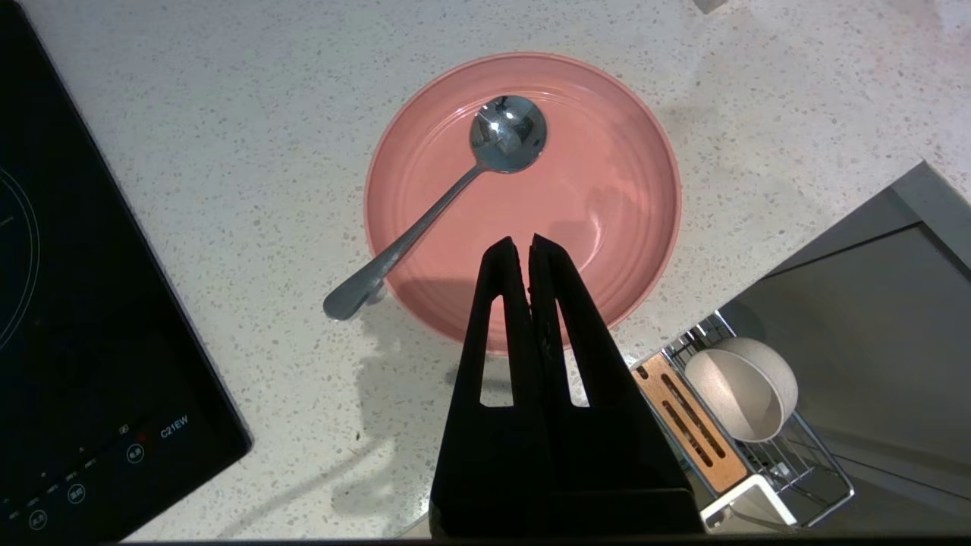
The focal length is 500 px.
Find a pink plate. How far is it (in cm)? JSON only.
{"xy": [583, 158], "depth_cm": 32.9}
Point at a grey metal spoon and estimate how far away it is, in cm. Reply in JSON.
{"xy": [432, 218], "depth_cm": 33.2}
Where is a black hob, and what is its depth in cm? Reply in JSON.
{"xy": [75, 302], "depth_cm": 36.8}
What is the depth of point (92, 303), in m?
0.366
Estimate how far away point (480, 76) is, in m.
0.328
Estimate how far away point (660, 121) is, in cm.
33.1
